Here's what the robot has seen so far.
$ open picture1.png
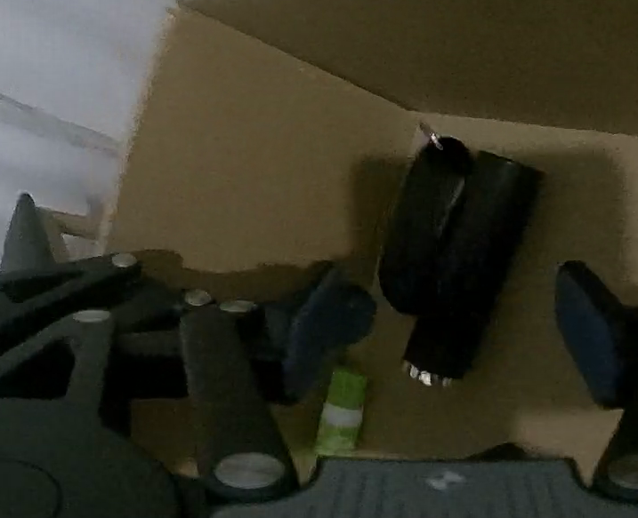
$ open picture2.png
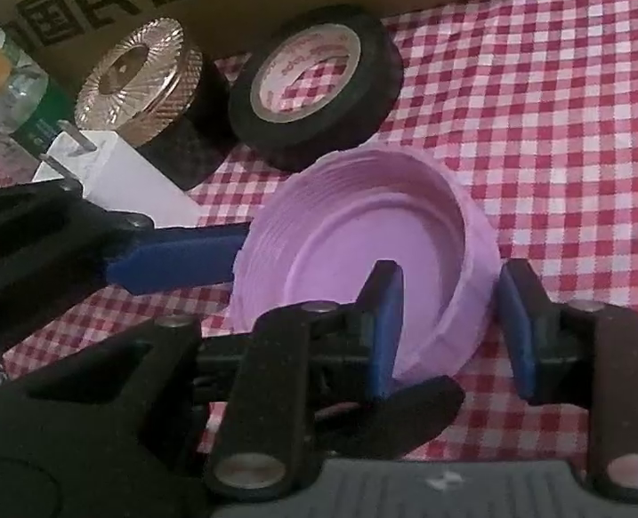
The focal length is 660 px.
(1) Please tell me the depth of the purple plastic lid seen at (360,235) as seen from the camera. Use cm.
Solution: 17.6
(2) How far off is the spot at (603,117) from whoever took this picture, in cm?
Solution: 17.4
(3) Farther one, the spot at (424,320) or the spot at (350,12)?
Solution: spot at (350,12)
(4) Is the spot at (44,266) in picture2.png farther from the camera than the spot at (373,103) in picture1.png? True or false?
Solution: false
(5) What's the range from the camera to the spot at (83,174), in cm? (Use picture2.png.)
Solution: 21.1
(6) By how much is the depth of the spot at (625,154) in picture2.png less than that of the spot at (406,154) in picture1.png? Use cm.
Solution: 8.8
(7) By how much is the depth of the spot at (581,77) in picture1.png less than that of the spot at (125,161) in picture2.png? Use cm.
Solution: 5.6
